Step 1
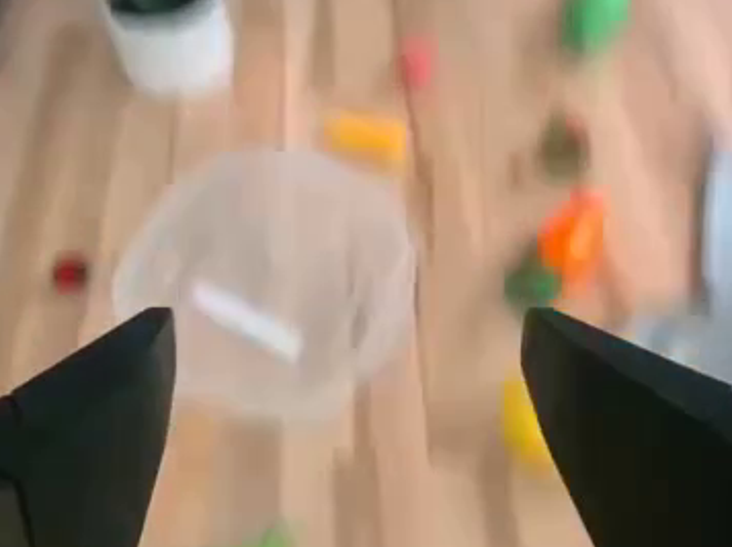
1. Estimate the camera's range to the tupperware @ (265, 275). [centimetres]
About 46 cm
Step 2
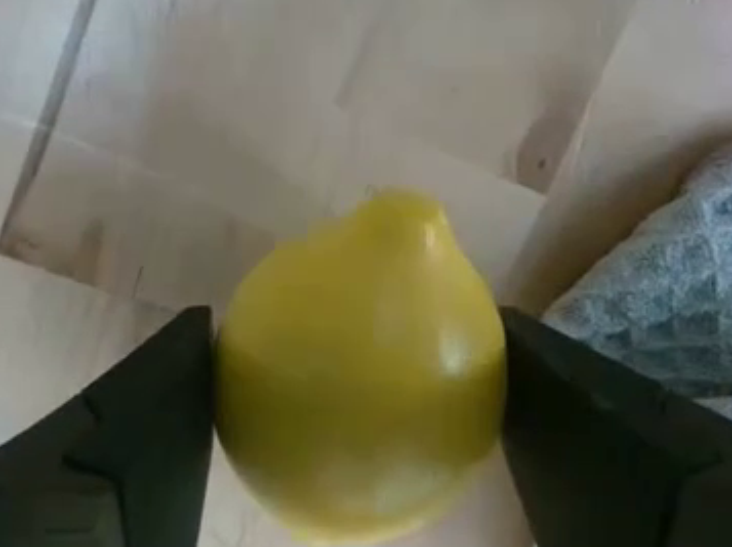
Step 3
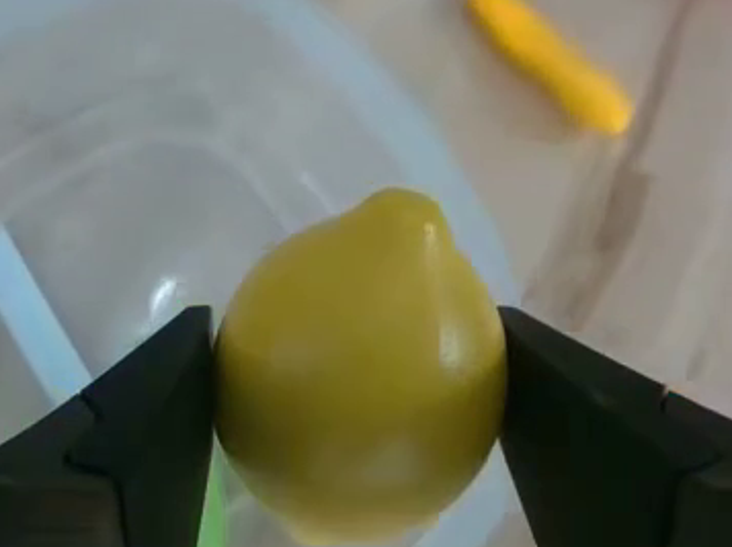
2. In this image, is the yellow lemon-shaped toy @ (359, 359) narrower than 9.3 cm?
Yes
